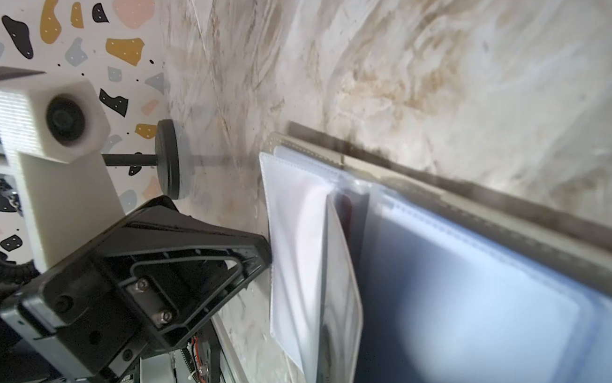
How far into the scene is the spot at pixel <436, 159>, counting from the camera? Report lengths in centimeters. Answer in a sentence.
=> The spot at pixel <436, 159> sits 8.1cm from the camera.
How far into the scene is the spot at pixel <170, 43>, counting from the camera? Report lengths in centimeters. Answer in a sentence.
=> The spot at pixel <170, 43> sits 46.2cm from the camera.
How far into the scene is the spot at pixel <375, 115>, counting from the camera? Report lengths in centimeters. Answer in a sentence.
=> The spot at pixel <375, 115> sits 10.2cm from the camera.
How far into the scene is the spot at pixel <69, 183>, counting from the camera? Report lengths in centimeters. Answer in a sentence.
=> The spot at pixel <69, 183> sits 17.6cm from the camera.
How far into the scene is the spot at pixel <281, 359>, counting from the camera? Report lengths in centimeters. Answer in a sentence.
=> The spot at pixel <281, 359> sits 18.3cm from the camera.
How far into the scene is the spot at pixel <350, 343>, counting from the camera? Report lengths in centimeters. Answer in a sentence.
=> The spot at pixel <350, 343> sits 8.5cm from the camera.
